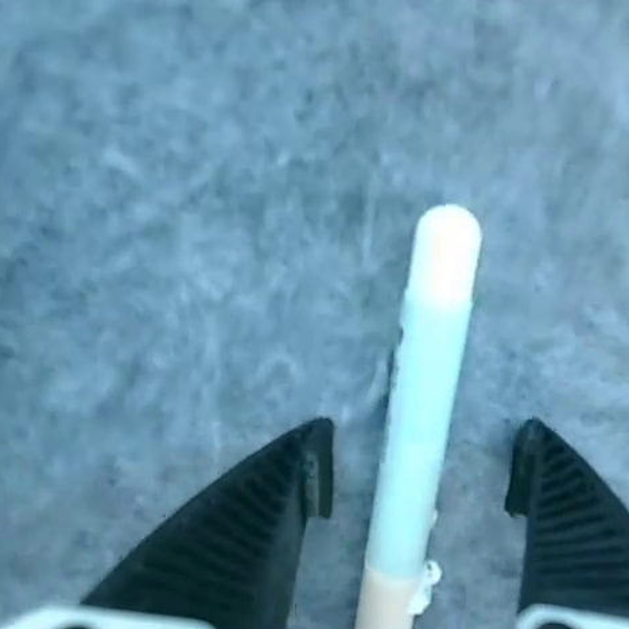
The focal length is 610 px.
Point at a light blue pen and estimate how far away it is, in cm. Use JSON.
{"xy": [447, 239], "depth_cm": 10.9}
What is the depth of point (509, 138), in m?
0.10
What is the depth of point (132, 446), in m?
0.13
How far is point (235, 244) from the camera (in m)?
0.11
